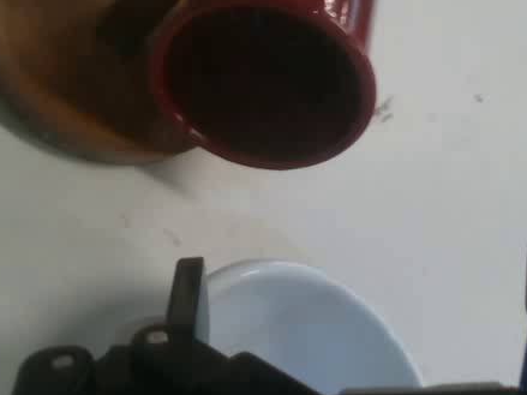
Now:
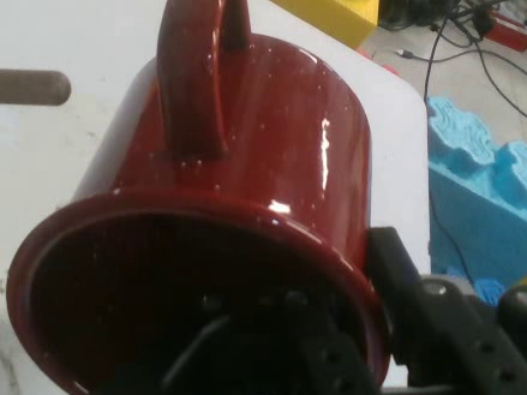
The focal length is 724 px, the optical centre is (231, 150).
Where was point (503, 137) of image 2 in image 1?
out of view
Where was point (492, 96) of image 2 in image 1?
out of view
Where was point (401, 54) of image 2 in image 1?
out of view
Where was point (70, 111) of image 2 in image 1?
out of view
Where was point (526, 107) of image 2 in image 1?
out of view
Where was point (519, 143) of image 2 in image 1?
out of view
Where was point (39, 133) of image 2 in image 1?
out of view
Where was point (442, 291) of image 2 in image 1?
on the gripper
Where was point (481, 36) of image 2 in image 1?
out of view
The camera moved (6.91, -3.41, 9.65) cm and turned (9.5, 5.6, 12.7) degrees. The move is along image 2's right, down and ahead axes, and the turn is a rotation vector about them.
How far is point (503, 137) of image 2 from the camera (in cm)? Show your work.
Same point in image 1: out of view, so can't triangulate
Depth by eye ≈ 202.6 cm
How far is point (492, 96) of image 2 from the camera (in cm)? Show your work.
Same point in image 1: out of view, so can't triangulate
Depth by eye ≈ 216.3 cm
